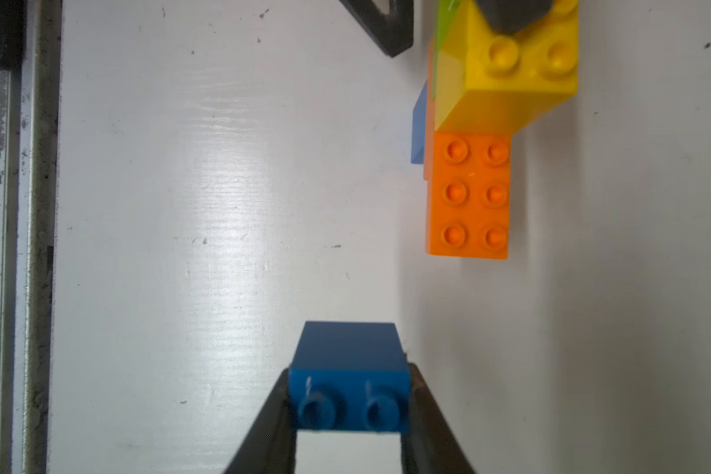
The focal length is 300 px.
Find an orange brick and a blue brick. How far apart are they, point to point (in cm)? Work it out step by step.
Orange brick: at (470, 169), depth ≈ 12.3 cm
Blue brick: at (349, 372), depth ≈ 7.4 cm
Gap across the image ≈ 7.5 cm
Depth gap = 12.3 - 7.4 = 4.9 cm
Straight-line distance = √(gap across the image² + depth gap²) = √(7.5² + 4.9²) = 9.0 cm
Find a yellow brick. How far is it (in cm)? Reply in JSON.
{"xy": [503, 78], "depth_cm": 8.7}
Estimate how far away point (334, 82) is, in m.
0.188
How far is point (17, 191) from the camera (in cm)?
19.5
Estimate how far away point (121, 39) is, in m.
0.194
